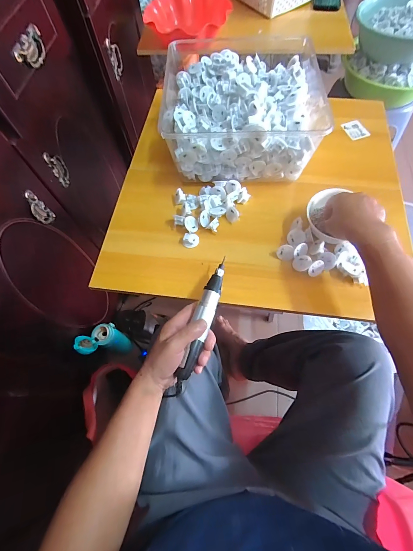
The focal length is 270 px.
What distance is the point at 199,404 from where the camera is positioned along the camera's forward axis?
452mm

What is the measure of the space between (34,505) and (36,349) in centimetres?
28.8

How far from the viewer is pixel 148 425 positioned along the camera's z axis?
1.259 feet

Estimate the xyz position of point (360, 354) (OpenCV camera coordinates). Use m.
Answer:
(0.257, 0.132, 0.450)

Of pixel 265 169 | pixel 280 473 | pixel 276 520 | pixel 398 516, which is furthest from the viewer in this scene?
pixel 265 169

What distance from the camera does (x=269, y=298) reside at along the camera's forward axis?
485 millimetres

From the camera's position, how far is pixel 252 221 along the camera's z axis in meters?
0.558

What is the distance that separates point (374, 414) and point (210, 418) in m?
0.260

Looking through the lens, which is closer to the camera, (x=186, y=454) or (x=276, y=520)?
(x=276, y=520)

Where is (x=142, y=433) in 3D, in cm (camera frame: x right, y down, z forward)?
(-8.9, 21.9, 37.5)

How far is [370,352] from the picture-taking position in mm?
445

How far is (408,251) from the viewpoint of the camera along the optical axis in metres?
0.505

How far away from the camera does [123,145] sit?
84.3 cm

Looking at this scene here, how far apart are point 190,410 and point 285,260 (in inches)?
12.21

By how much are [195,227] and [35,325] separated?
0.404 metres

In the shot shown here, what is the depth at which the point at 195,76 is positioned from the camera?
58.2 centimetres

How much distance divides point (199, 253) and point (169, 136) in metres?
0.213

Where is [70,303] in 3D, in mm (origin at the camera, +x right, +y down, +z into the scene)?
(-351, 73, 696)

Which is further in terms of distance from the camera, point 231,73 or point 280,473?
point 231,73

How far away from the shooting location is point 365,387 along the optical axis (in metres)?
0.424

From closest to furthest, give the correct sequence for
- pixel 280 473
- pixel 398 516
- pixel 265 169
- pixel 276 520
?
1. pixel 276 520
2. pixel 398 516
3. pixel 280 473
4. pixel 265 169

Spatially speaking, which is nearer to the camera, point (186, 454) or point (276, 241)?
point (186, 454)

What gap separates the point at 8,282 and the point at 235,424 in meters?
0.542
